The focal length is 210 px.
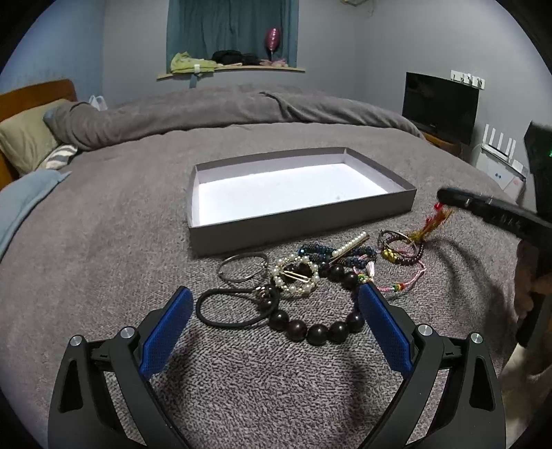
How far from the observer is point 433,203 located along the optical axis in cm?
28.3

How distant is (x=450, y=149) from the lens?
1071mm

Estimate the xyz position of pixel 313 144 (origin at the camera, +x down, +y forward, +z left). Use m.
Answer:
(-0.217, 0.518, -0.099)

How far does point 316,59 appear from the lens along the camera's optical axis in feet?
6.146

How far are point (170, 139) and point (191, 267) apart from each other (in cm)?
59.5

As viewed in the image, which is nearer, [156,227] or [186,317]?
[186,317]

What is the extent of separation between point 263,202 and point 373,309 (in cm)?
21.7

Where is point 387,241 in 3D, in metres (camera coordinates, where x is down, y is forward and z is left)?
(0.015, 0.215, -0.125)

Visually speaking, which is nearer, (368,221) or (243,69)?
(368,221)

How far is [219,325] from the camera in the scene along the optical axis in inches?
5.22

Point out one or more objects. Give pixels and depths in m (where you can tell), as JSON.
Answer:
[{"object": "dark wooden bead bracelet", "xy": [320, 311]}, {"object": "grey box", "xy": [300, 221], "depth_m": 0.208}, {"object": "grey bedspread", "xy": [103, 276], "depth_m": 0.167}]

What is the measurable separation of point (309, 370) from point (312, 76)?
2.704 metres

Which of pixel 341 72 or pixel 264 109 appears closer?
pixel 264 109

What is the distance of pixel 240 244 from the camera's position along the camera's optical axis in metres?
0.204

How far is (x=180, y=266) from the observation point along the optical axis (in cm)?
18.5

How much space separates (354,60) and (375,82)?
577 millimetres

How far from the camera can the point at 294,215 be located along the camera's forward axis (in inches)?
7.93

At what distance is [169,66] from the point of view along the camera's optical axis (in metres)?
1.505
